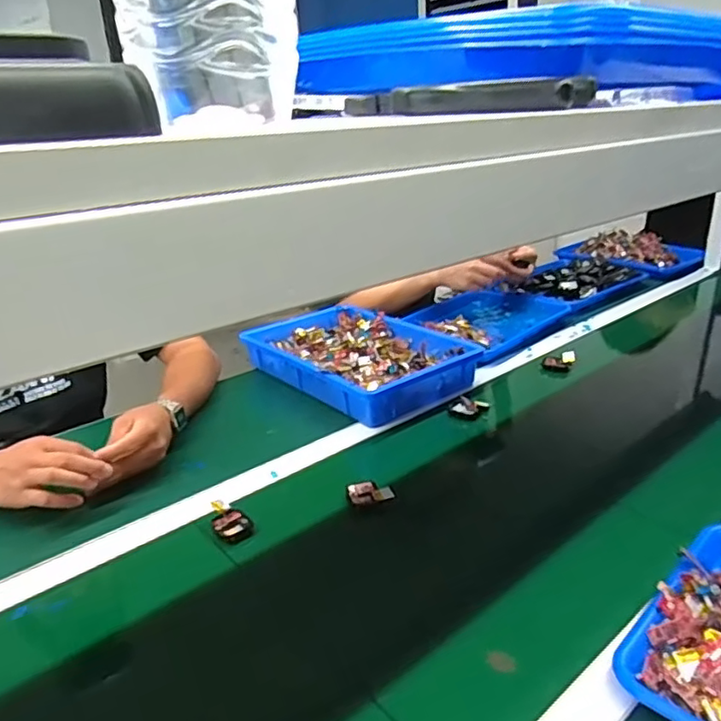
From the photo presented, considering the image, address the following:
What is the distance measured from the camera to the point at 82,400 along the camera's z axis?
3.429 ft

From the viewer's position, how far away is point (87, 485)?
26.63 inches

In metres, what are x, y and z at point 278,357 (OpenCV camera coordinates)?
(-0.135, -0.005, 1.002)

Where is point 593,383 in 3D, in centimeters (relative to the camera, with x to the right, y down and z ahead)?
(70.9, 7.2, 185.2)

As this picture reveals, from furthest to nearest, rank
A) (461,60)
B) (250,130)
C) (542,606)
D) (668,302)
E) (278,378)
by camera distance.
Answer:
1. (668,302)
2. (278,378)
3. (542,606)
4. (461,60)
5. (250,130)

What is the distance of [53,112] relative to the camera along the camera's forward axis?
16.0 centimetres

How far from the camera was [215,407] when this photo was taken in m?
0.939

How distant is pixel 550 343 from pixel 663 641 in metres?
0.695

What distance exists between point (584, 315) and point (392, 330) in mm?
488

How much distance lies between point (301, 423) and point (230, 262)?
371 mm

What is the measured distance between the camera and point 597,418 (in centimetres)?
185.0

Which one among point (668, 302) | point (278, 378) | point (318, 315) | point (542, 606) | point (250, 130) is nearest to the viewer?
point (250, 130)

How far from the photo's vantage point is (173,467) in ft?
2.515

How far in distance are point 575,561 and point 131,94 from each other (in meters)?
0.575

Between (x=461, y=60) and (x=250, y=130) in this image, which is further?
(x=461, y=60)

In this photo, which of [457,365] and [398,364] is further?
[398,364]

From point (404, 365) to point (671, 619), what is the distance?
590 millimetres

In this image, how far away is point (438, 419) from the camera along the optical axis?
881 mm

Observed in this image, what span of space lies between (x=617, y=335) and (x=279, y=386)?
1.491 metres

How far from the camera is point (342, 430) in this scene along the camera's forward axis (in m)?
0.841

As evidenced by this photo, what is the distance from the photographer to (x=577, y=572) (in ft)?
1.911

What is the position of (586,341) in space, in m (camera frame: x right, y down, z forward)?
(0.765, -0.065, 2.057)
